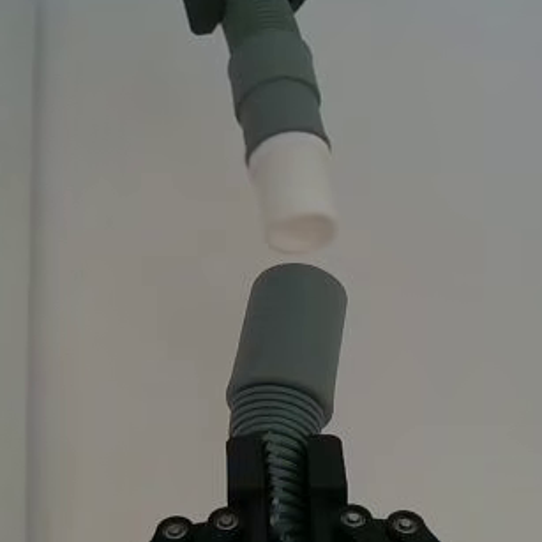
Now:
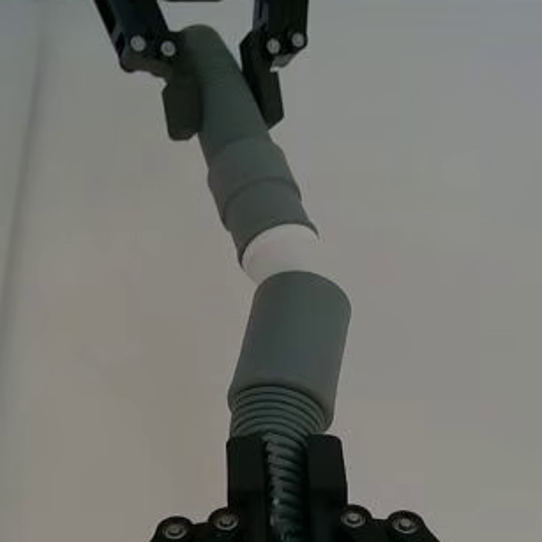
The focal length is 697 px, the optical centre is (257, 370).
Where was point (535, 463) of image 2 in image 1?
out of view
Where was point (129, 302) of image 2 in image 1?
[153, 247]
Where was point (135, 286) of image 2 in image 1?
[156, 231]
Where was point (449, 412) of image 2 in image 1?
[490, 318]
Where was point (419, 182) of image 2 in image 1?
[434, 90]
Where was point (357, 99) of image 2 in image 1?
[361, 13]
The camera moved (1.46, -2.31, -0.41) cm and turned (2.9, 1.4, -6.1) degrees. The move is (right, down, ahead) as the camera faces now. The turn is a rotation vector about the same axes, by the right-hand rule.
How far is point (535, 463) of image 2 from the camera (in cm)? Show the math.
In image 1: out of view, so can't triangulate
Estimated depth ≈ 44.2 cm
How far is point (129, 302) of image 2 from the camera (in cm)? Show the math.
In image 1: (153, 247)
Lens distortion: small
With the camera's turn undone = (153, 247) rotated by (-2.9, -1.4, 6.1) degrees = (148, 271)
Parallax in y = 271 - 302 = -31 px
Pixels from centre = 271 - 370 = -99 px
Depth = (focal length * move down - pixels from centre * move ahead) / parallax = (697 * (-2.31) - (-99) * (-0.41)) / (-31) = (-1610.07 - 40.59) / (-31) = -1650.66 / (-31) = 53.2 cm
